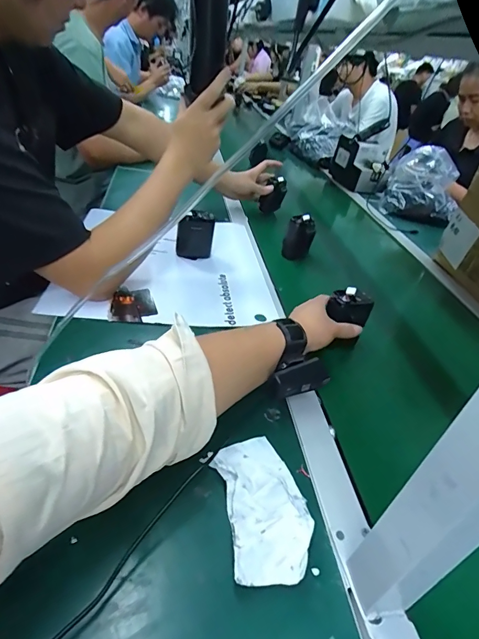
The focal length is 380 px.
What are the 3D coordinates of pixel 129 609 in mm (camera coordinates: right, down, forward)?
(-80, 211, 278)

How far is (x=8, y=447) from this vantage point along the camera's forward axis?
204mm

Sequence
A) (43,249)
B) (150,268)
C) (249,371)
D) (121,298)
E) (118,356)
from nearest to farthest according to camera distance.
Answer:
1. (118,356)
2. (249,371)
3. (43,249)
4. (121,298)
5. (150,268)

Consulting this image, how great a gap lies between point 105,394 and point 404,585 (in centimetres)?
25.8

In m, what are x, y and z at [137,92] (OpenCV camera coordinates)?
(-0.570, -1.268, 2.134)

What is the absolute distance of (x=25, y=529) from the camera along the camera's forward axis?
0.686 feet

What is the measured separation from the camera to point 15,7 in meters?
0.494

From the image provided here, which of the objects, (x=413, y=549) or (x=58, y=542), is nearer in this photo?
(x=413, y=549)

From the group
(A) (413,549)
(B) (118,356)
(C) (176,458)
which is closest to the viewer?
(A) (413,549)

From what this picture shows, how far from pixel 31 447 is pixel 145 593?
161mm

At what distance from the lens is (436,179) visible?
1245 millimetres

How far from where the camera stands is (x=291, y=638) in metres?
0.289

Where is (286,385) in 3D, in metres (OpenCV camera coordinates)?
(0.052, 0.073, 0.422)

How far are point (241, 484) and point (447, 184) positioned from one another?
1.284 metres

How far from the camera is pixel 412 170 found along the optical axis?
1.237 metres

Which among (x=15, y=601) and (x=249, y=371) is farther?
(x=249, y=371)

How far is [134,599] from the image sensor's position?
0.928 feet

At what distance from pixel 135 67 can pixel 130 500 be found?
238.3cm

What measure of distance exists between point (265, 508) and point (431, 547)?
148mm

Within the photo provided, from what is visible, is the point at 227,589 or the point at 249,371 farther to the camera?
the point at 249,371

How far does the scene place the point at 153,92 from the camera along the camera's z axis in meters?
2.193

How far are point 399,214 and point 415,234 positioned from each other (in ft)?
0.388

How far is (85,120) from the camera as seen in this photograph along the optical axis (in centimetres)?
72.1
